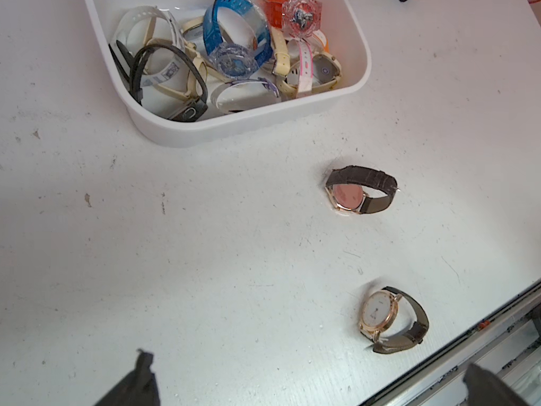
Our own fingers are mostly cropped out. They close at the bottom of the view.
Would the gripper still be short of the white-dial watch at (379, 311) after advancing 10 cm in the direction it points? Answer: Yes
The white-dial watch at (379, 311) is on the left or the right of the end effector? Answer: right
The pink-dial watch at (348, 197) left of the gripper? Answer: No
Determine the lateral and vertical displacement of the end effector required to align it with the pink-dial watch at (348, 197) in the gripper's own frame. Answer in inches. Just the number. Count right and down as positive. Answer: (1.7, 3.4)
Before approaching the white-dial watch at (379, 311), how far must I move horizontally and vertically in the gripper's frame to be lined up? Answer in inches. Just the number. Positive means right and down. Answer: (2.7, 6.2)
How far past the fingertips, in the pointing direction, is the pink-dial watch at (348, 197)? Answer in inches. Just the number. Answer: 10.3
